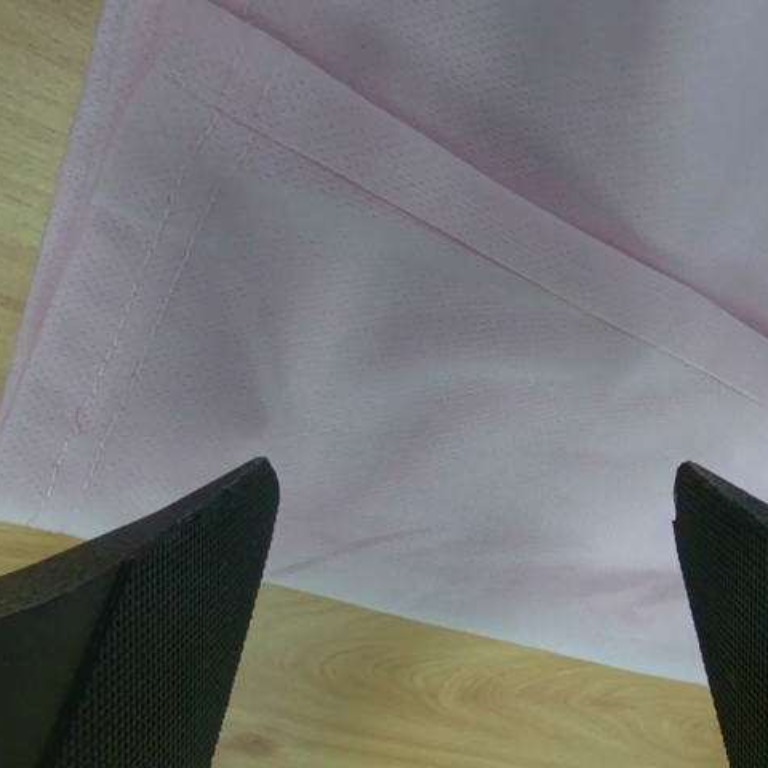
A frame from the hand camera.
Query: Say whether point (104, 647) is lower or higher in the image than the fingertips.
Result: lower
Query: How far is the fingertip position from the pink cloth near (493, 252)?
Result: 4.9 cm
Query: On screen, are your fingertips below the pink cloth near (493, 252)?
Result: yes
